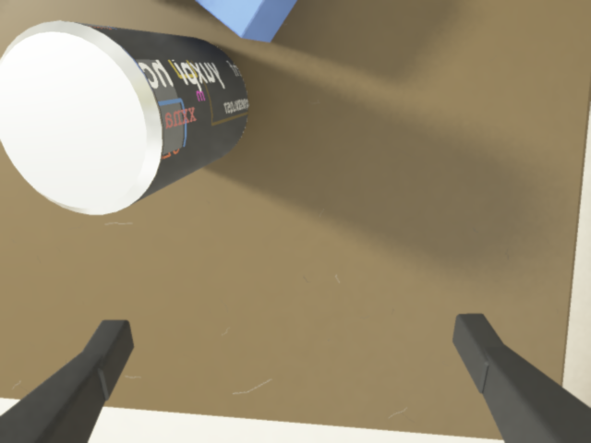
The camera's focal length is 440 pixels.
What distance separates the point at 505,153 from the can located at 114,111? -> 7.7 in
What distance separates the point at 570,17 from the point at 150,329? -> 12.9 in
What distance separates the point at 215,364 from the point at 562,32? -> 11.9 in
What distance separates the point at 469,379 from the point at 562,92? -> 7.2 in
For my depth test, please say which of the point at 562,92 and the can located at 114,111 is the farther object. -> The point at 562,92
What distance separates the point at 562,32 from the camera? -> 8.5 in
